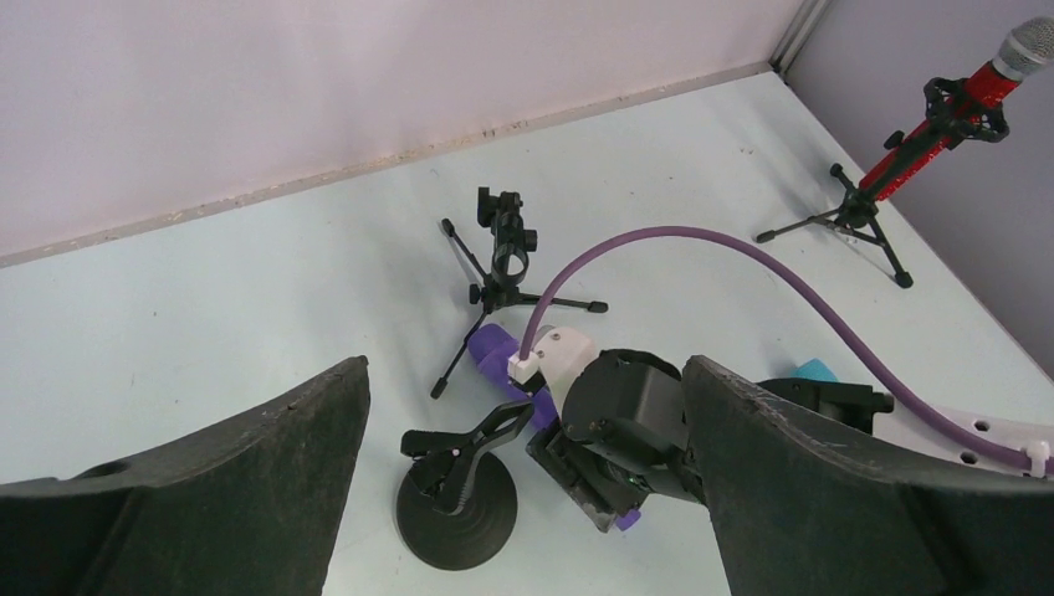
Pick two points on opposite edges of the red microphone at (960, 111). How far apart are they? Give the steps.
Real span ~ 7.4 cm
Opposite edges: (940, 79), (977, 137)
Apparent span = sqrt((977 - 940)**2 + (137 - 79)**2) = 69 px
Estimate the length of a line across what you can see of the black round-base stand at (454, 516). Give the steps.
Real span ~ 10.6 cm
Opposite edges: (400, 532), (516, 500)
Apparent span = sqrt((516 - 400)**2 + (532 - 500)**2) = 120 px
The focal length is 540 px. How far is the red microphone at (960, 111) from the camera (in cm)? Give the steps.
Depth = focal length * real span / apparent span = 540 * 7.4 / 69 = 57.9 cm
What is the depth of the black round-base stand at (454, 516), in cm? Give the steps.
Depth = focal length * real span / apparent span = 540 * 10.6 / 120 = 47.7 cm
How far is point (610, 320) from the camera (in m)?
0.606
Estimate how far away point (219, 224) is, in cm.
60.4
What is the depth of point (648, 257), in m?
0.652
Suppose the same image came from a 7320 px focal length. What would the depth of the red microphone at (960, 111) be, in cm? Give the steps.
Depth = focal length * real span / apparent span = 7320 * 7.4 / 69 = 785.0 cm
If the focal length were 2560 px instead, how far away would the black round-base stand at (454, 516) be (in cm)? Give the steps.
Depth = focal length * real span / apparent span = 2560 * 10.6 / 120 = 226.1 cm
